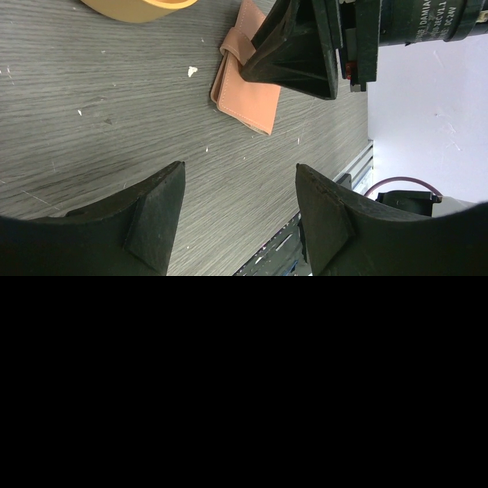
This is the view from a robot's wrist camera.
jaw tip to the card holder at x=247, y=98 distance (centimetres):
9
